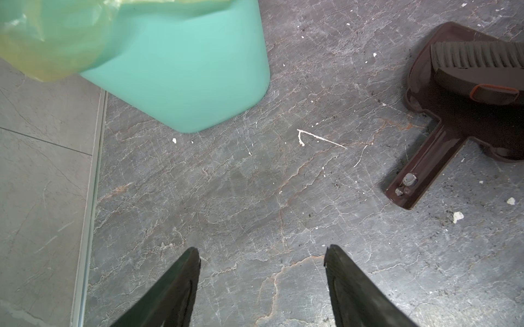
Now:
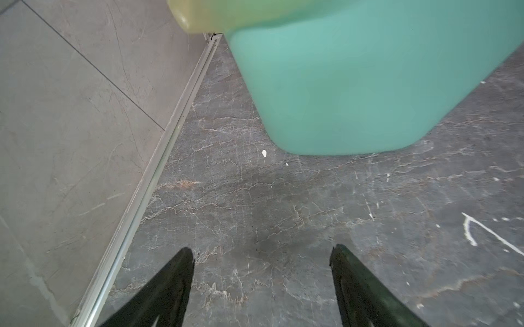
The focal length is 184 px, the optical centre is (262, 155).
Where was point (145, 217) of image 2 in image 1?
[96, 227]
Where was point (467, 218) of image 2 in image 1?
[299, 131]
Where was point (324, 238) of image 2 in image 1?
[225, 180]
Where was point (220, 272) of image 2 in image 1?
[164, 233]
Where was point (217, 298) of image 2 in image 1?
[167, 250]
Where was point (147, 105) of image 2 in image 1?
[62, 139]
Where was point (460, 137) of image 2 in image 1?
[293, 80]
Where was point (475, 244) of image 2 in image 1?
[303, 144]
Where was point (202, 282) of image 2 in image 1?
[154, 246]
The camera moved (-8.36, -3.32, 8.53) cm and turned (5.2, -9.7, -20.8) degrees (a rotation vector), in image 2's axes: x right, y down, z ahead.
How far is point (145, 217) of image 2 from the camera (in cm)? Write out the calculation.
In image 1: (96, 227)
Lens distortion: small
Without the rotation = (96, 227) rotated by (-5.2, 9.7, 20.8) degrees = (127, 183)
Parallax in y = 183 − 217 = -34 px
Pixels from centre = 183 − 155 = 28 px
Depth = (focal length × move down − pixels from centre × move ahead) / parallax = (184 × (-3.32) − 28 × 8.53) / (-34) = (-610.88 − 238.84) / (-34) = -849.72 / (-34) = 25.0 cm
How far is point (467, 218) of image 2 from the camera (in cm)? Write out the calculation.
In image 1: (299, 131)
Lens distortion: small
Without the rotation = (299, 131) rotated by (-5.2, 9.7, 20.8) degrees = (335, 168)
Parallax in x = 335 − 467 = -132 px
Pixels from centre = 335 − 262 = 73 px
Depth = (focal length × move right − pixels from centre × move ahead) / parallax = (184 × (-8.36) − 73 × 8.53) / (-132) = (-1538.24 − 622.69) / (-132) = -2160.93 / (-132) = 16.4 cm
